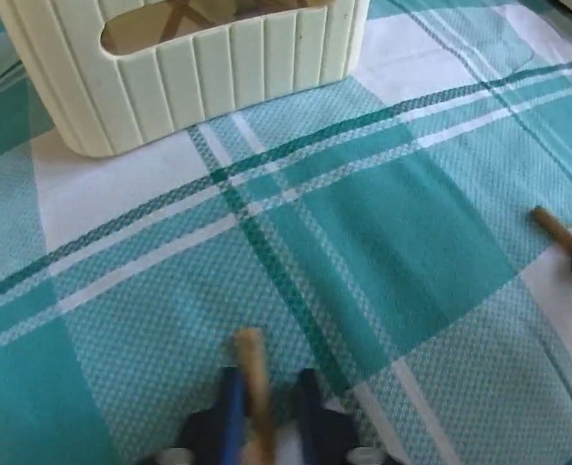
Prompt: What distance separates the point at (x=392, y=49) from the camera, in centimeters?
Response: 21.6

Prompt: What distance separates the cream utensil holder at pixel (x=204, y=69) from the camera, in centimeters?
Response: 15.2

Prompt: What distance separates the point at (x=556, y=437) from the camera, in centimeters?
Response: 11.0

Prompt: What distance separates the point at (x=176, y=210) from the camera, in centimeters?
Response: 15.1

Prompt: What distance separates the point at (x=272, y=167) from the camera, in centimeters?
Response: 16.3

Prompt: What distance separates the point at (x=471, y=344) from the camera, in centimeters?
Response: 12.8

